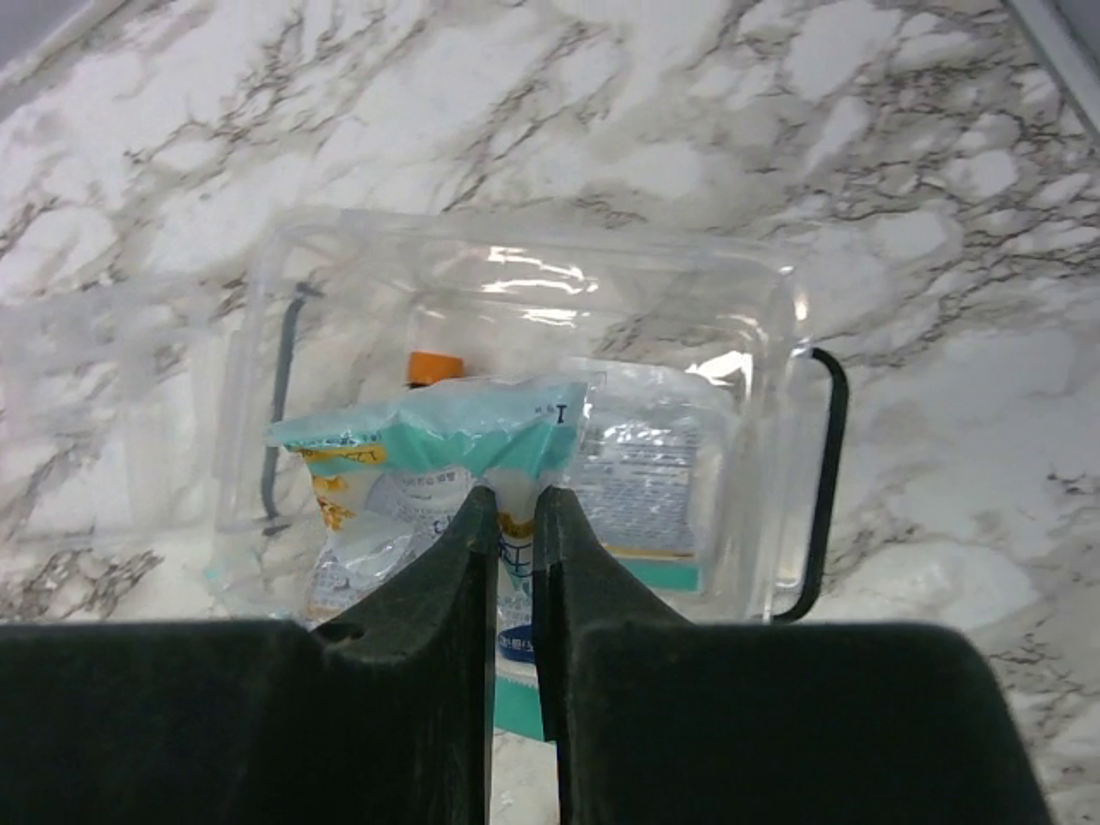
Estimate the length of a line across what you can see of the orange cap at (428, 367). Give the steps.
True span ≈ 2.8 cm
Endpoints: (408, 367), (463, 367)
Span in pixels = 463 - 408 = 55 px
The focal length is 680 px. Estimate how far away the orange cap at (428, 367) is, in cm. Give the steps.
Depth = focal length * true span / span in pixels = 680 * 2.8 / 55 = 34.6 cm
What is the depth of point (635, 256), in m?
0.357
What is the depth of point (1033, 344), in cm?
31.2
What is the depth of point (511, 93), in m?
0.375
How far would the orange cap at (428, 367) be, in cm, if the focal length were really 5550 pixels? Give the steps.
Depth = focal length * true span / span in pixels = 5550 * 2.8 / 55 = 282.5 cm
